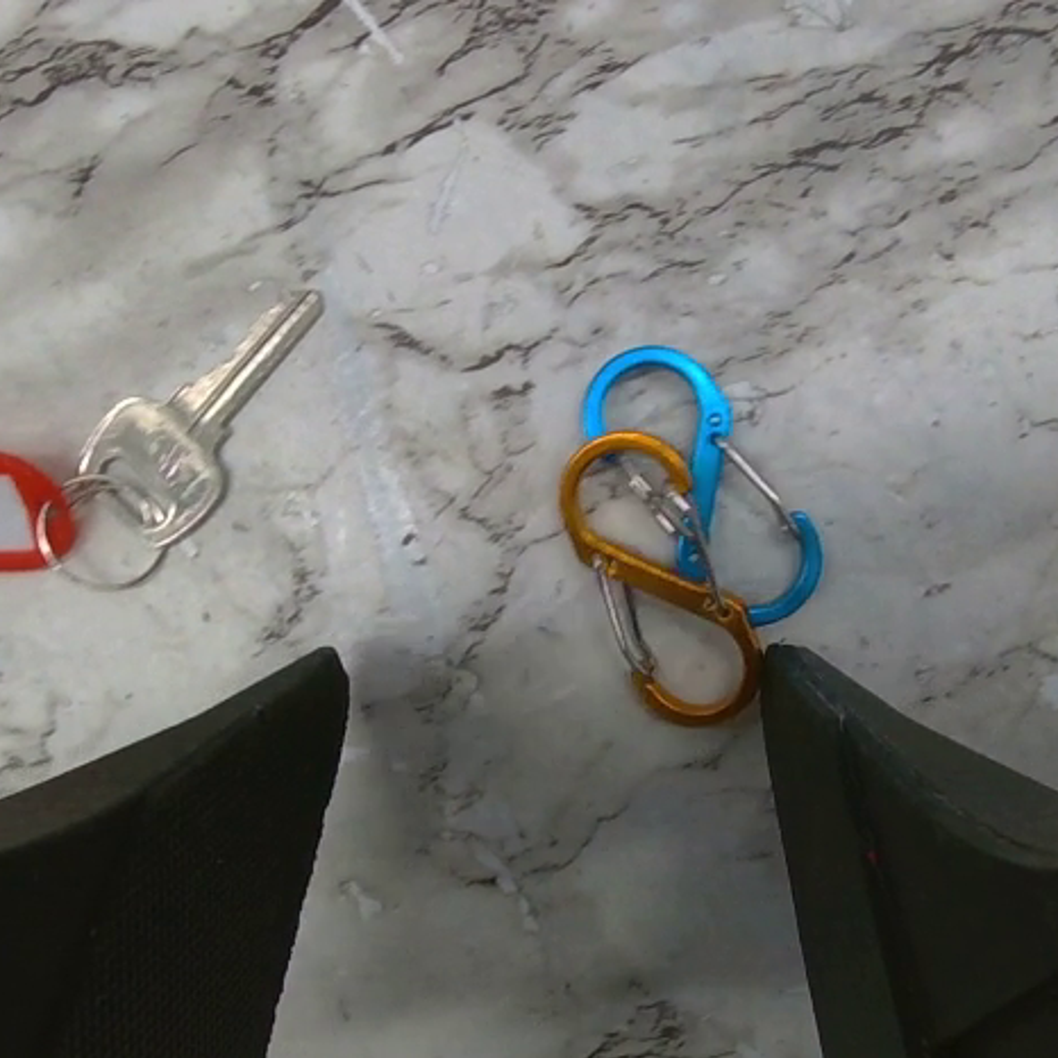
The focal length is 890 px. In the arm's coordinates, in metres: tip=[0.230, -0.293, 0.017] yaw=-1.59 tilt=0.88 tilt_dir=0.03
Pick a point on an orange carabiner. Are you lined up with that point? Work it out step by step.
Orange carabiner: at (657, 582)
Spot straight below the gripper: (556, 663)
Offset right in the image ≈ 0.018 m
Offset up in the image ≈ 0.014 m
Image right, in the arm's axes = (cos(yaw), sin(yaw)) = (cos(-1.59), sin(-1.59)) = (-0.019, -1.000)
Image up, in the arm's axes = (-sin(yaw), cos(yaw)) = (1.000, -0.019)
Move = offset right * image right + offset up * image up = 0.018 * (-0.019, -1.000) + 0.014 * (1.000, -0.019) = (0.014, -0.018) m
New position = tip + move = (0.230, -0.293) + (0.014, -0.018) = (0.244, -0.311) m
Length of the move = sqrt(0.014^2 + (-0.018)^2) = 0.023 m
Lined up (within 0.02 m)? 0.023 >= 0.02, so no
